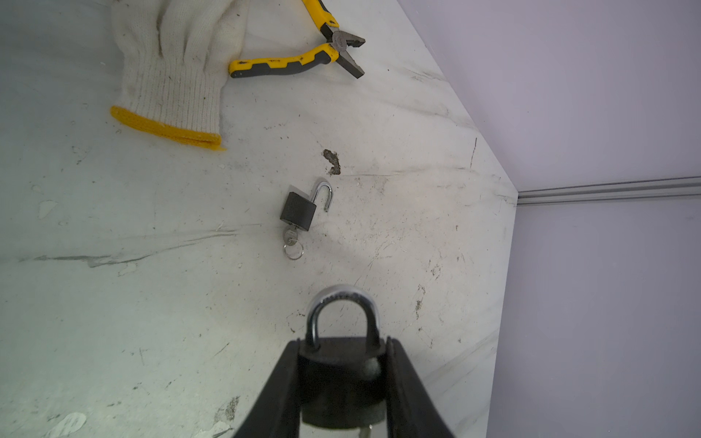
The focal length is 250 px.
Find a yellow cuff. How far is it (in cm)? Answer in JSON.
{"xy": [208, 140], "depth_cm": 20.2}
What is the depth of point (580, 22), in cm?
34.3
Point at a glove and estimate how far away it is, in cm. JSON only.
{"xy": [178, 40], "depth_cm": 18.5}
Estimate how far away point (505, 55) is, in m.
0.412
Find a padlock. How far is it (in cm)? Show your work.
Location: (341, 364)
Endpoints: (299, 358), (385, 355)
Apparent size = √((385 - 299)² + (358 - 355)²) = 86 px
Actual size ≈ 2.8 cm
Distance = focal length · actual size / apparent size = 250 · 2.8 / 86 = 8.1 cm
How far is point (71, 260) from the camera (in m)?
0.159
